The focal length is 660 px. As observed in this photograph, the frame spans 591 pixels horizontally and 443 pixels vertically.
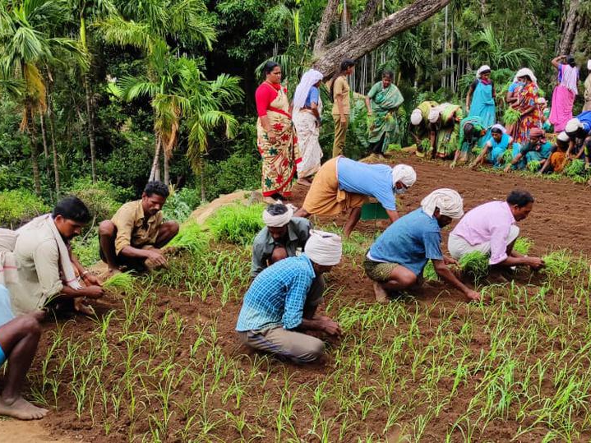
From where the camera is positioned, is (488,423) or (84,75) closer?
(488,423)

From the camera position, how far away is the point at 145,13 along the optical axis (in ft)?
35.0

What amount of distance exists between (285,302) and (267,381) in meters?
0.48

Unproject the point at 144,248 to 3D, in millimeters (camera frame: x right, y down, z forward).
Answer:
(-1204, 218, 5472)

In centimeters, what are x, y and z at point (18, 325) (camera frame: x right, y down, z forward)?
(-140, 53, 354)

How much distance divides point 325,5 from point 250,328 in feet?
33.4

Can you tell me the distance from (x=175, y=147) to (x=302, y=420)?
9.71m

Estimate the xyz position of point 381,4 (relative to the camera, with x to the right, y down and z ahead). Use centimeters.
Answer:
(184, -462, 1395)

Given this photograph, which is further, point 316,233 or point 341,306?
point 341,306

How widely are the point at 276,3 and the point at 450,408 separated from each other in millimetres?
11567

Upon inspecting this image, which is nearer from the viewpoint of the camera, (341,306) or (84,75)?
(341,306)

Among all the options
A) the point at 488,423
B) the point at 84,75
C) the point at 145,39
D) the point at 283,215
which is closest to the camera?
the point at 488,423

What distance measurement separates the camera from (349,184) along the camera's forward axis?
5903 millimetres

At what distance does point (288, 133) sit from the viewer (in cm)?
764

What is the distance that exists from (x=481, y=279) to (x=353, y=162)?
1.68 metres

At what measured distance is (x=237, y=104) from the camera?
14939 millimetres

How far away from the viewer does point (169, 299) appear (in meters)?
5.10

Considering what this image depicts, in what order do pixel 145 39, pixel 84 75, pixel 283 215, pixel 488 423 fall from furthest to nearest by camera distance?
pixel 84 75
pixel 145 39
pixel 283 215
pixel 488 423

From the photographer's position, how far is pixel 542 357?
4018 millimetres

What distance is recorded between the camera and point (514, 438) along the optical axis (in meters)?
3.28

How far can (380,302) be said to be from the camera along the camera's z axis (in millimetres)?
4886

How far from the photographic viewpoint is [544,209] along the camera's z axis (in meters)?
7.36

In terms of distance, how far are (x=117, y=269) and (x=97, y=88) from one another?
8.97m
